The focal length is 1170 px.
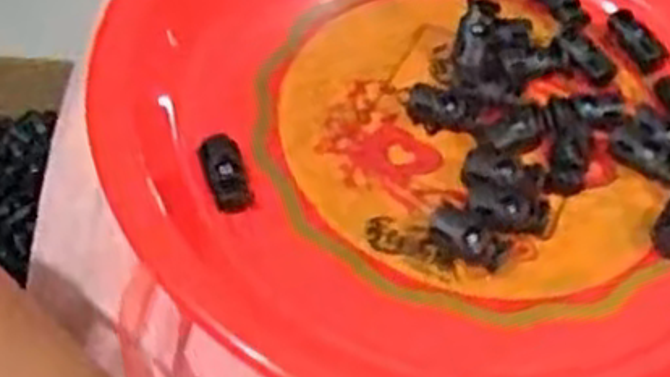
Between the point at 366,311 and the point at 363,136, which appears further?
the point at 363,136

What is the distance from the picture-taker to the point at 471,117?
0.413 meters

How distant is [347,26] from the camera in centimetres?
43.7

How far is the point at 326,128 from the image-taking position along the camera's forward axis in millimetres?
404

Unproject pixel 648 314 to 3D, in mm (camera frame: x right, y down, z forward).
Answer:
(101, 41, 379)

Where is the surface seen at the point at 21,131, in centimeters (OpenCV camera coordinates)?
(-22.8, -4.1, 85.0)

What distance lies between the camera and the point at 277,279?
1.223 ft

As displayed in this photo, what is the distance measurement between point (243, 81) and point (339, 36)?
0.133 ft

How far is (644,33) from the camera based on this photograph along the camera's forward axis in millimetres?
446

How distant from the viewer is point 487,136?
40.8cm

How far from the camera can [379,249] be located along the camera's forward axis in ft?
1.257

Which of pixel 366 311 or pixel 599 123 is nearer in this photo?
pixel 366 311

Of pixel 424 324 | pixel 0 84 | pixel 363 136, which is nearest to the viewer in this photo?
pixel 424 324

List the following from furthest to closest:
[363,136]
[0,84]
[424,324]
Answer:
1. [0,84]
2. [363,136]
3. [424,324]

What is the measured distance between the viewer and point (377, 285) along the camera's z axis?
0.375 meters

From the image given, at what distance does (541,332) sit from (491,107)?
0.088 meters

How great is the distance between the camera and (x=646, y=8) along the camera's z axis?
1.478 feet

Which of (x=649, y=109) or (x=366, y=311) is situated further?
(x=649, y=109)

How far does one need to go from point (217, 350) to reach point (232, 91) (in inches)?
4.34

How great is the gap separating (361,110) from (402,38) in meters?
0.039

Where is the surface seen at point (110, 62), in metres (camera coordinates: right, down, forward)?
(-0.078, -0.044, 0.404)

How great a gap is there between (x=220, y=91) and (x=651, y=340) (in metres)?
0.168
